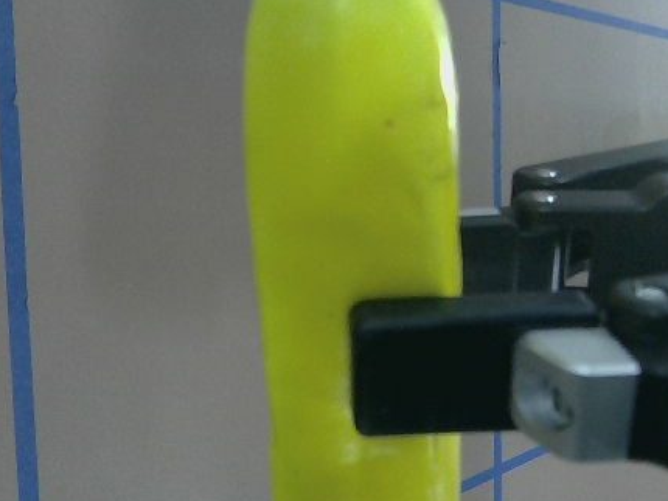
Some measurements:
Query: What distance separates point [69, 320] from the camera?
Result: It's roughly 0.359 m from the lens.
Query: If you measured straight from point [69, 320] to point [347, 256] with a ruler, what would you get?
Result: I get 0.272 m.
Query: Camera distance of point [90, 281]?
Result: 0.365 m from the camera.
